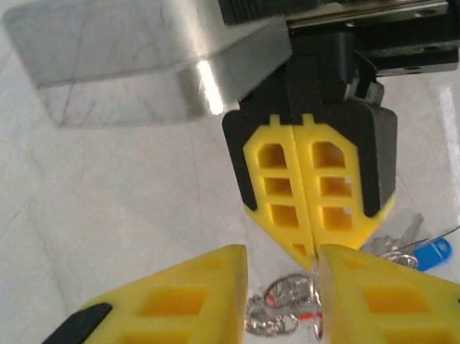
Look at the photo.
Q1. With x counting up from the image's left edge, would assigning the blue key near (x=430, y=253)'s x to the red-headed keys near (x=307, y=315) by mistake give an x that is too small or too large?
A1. too large

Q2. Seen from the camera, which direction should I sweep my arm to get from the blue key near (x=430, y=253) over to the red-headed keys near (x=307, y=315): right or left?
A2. left

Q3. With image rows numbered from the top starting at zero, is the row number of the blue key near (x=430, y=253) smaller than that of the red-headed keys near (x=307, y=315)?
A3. yes

